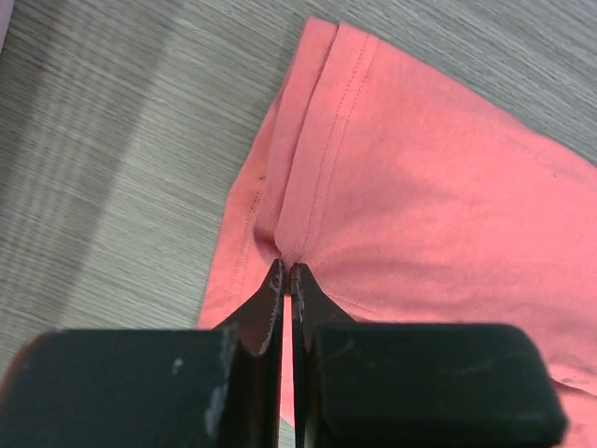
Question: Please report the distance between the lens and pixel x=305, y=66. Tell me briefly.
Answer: In camera coordinates, pixel x=305, y=66 has a depth of 182 mm.

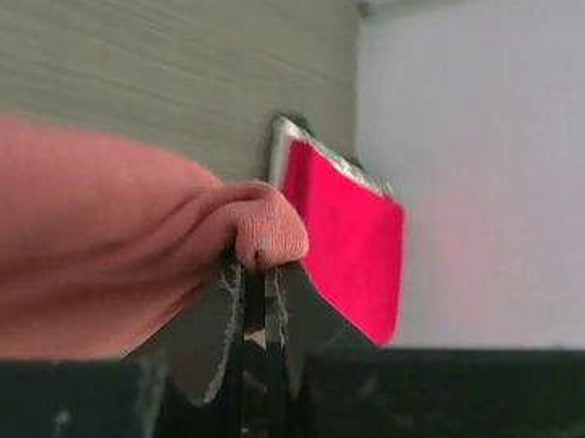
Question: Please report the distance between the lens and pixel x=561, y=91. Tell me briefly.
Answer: In camera coordinates, pixel x=561, y=91 has a depth of 790 mm.

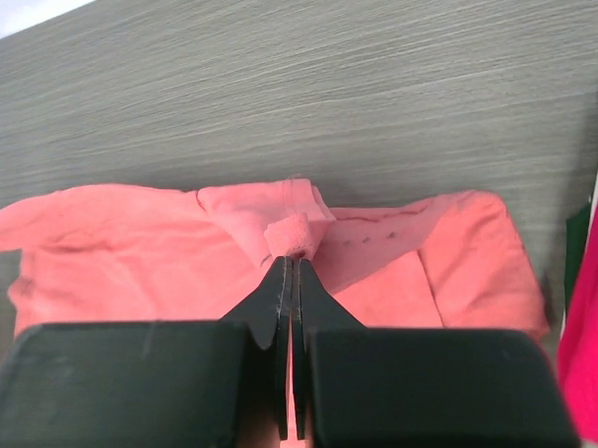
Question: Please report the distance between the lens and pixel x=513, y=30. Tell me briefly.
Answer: In camera coordinates, pixel x=513, y=30 has a depth of 300 mm.

